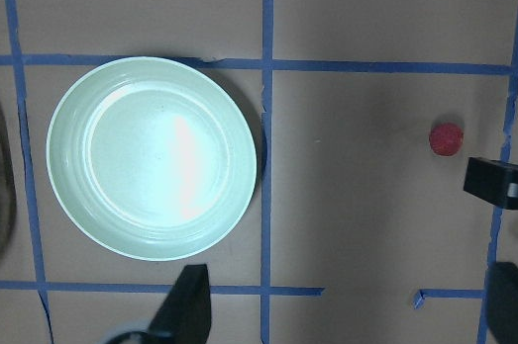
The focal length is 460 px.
Q: How far is the plate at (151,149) from the end of the gripper fingers (centimetres)? Digits only.
A: 34.1
